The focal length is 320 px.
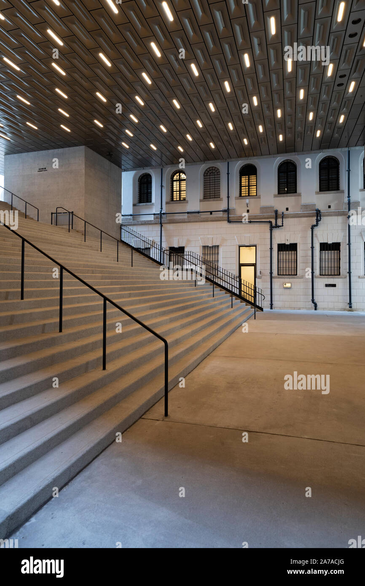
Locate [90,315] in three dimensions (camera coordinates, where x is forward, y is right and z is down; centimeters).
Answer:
(544, -154, 38)

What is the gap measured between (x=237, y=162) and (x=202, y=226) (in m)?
3.86

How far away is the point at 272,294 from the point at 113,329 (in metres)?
12.8

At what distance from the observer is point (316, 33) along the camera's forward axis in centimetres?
845

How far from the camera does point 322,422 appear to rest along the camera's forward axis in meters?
3.82

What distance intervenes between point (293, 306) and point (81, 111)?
12.9m

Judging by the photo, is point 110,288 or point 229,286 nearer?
point 110,288

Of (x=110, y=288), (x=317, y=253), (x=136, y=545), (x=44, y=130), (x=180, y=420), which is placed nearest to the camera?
(x=136, y=545)

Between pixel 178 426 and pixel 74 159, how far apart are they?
583 inches

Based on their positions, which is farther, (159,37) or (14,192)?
(14,192)

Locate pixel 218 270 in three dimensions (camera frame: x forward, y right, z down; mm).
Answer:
(17875, 1959, -1264)

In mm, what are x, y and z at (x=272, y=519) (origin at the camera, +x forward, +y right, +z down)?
(2252, 627, 1570)

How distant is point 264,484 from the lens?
8.68 feet

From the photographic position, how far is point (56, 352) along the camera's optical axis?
394 centimetres

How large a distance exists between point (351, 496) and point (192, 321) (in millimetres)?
6012

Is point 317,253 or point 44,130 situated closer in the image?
point 44,130

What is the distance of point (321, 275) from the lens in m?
16.4

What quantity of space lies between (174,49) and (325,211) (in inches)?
430

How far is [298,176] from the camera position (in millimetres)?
16953

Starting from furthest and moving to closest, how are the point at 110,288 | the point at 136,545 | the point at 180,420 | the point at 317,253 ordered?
the point at 317,253 > the point at 110,288 > the point at 180,420 > the point at 136,545

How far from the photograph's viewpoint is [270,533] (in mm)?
2125

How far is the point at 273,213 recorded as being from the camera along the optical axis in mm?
17156
